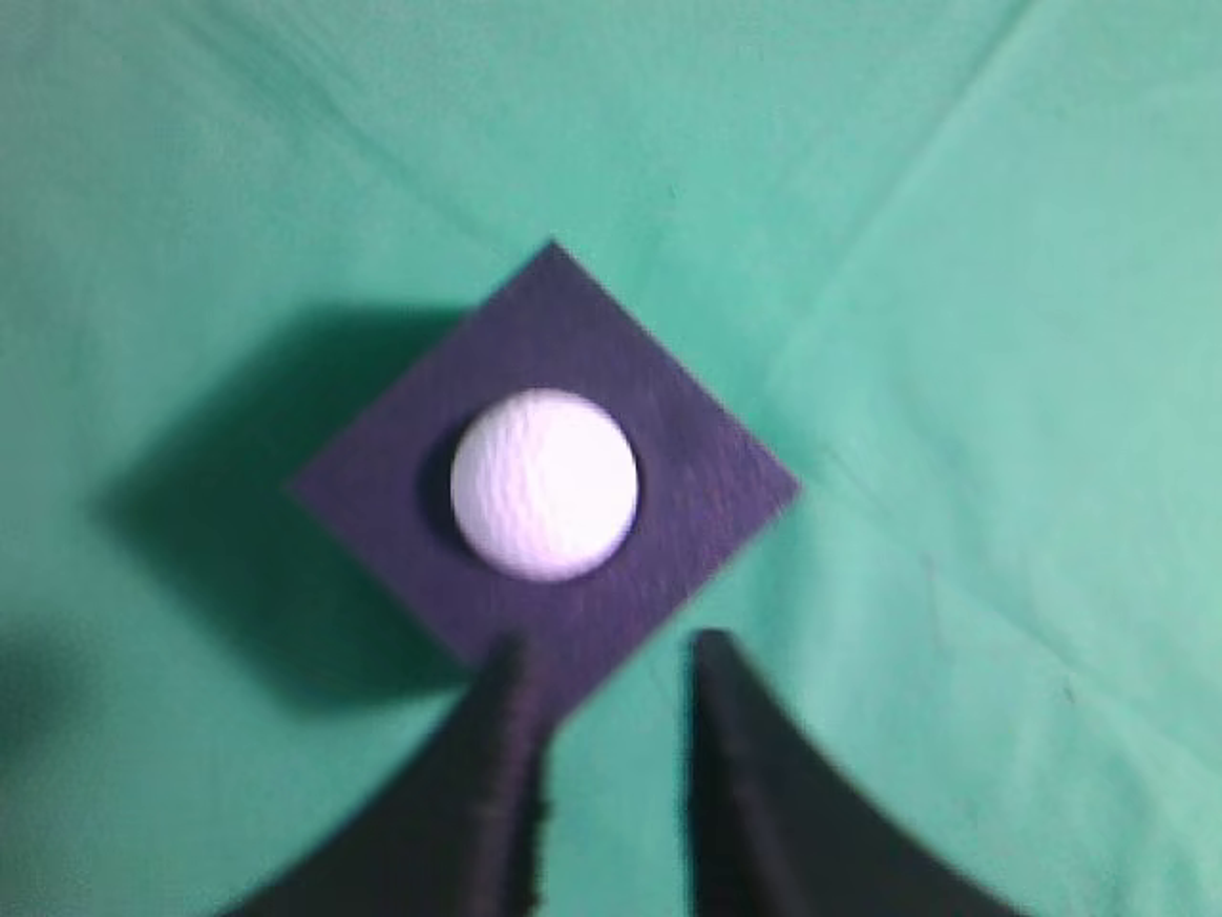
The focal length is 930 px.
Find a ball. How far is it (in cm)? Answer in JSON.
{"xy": [543, 486], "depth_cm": 19.0}
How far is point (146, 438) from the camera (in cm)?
28.8
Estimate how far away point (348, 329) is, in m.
0.293
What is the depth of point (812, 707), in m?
0.289
